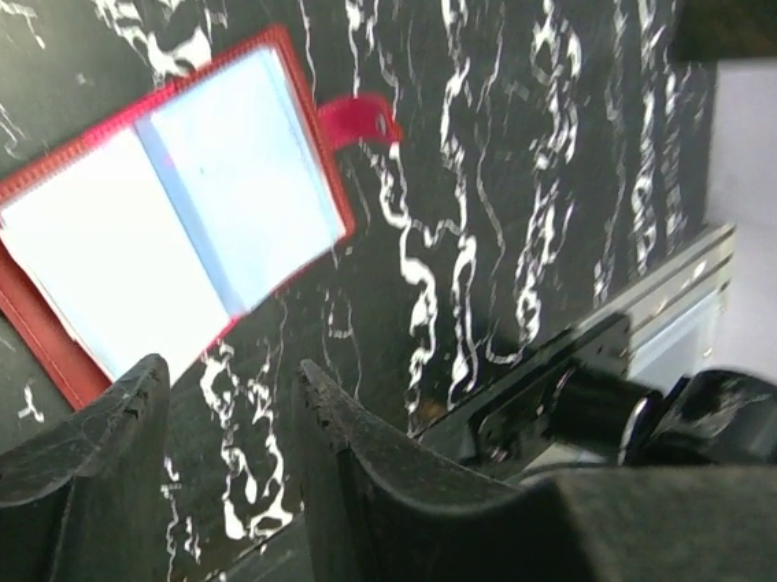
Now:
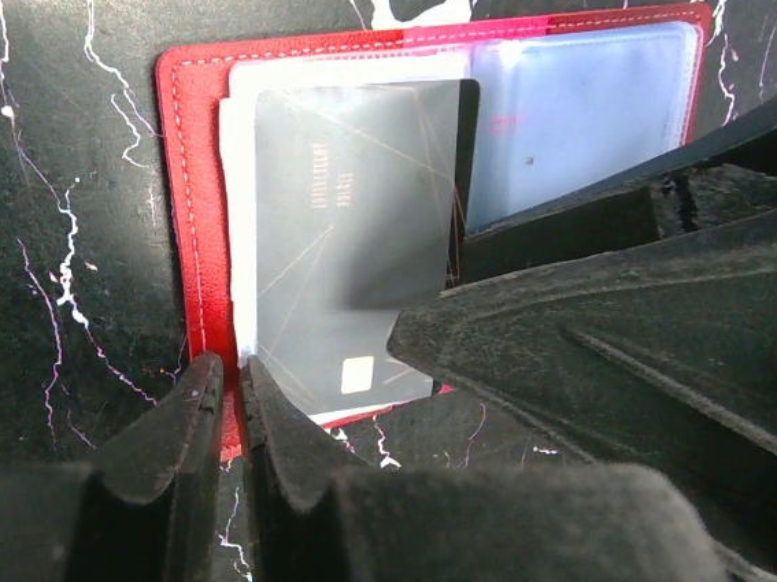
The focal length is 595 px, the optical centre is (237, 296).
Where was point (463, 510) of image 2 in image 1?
on the gripper
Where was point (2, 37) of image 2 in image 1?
out of view
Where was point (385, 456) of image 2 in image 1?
[221, 344]
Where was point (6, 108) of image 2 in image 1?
out of view
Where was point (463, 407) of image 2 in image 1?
[269, 304]
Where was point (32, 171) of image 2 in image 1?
out of view
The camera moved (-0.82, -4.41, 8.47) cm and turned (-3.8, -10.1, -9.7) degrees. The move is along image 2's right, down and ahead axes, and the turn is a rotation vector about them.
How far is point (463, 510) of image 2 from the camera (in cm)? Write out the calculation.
In image 1: it moves with the camera, so can't triangulate
Depth by eye ≈ 3.2 cm
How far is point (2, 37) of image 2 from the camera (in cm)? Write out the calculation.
In image 1: out of view, so can't triangulate
Depth by eye ≈ 11.1 cm
